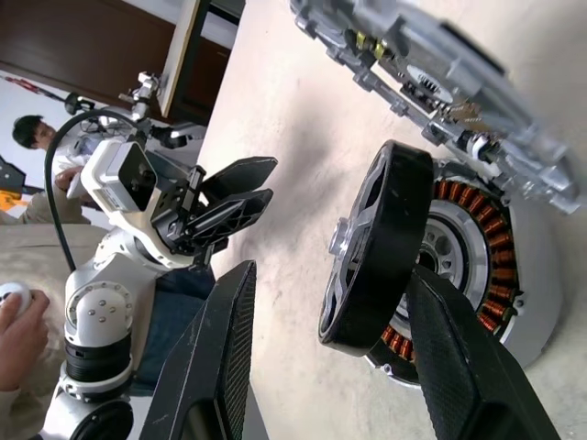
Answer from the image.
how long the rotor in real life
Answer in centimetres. I'd say 5.8 cm.
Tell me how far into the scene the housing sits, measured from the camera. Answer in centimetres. Somewhere near 12.5 cm.
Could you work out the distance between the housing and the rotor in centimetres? About 7.3 cm apart.
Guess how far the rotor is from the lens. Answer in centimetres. Somewhere near 9.2 cm.
